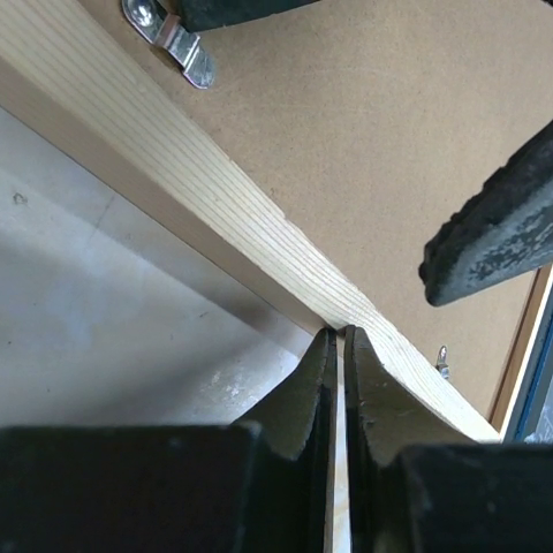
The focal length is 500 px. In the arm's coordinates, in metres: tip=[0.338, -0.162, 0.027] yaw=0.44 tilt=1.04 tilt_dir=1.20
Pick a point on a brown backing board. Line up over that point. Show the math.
Brown backing board: at (377, 98)
Going straight down, the gripper lands at: (294, 327)
Error right in the image ≈ 0.035 m
Error up in the image ≈ 0.073 m
Image right, in the arm's axes = (cos(yaw), sin(yaw)) = (cos(0.44), sin(0.44)) = (0.905, 0.426)
Image up, in the arm's axes = (-sin(yaw), cos(yaw)) = (-0.426, 0.905)
Move = error right × image right + error up × image up = 0.035 × (0.905, 0.426) + 0.073 × (-0.426, 0.905) = (0.001, 0.081) m
New position = tip + move = (0.338, -0.162) + (0.001, 0.081) = (0.339, -0.081) m
Distance to move = √(0.001² + 0.081²) = 0.081 m
Lined up to begin with (within 0.02 m)? 0.081 ≥ 0.02, so no
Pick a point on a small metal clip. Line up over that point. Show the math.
Small metal clip: at (160, 35)
Going straight down, the gripper lands at: (294, 327)
Error right in the image ≈ -0.047 m
Error up in the image ≈ 0.078 m
Image right, in the arm's axes = (cos(yaw), sin(yaw)) = (cos(0.44), sin(0.44)) = (0.905, 0.426)
Image up, in the arm's axes = (-sin(yaw), cos(yaw)) = (-0.426, 0.905)
Move = error right × image right + error up × image up = -0.047 × (0.905, 0.426) + 0.078 × (-0.426, 0.905) = (-0.076, 0.051) m
New position = tip + move = (0.338, -0.162) + (-0.076, 0.051) = (0.262, -0.111) m
Distance to move = √((-0.076)² + 0.051²) = 0.092 m
Lined up to begin with (within 0.02 m)? 0.092 ≥ 0.02, so no
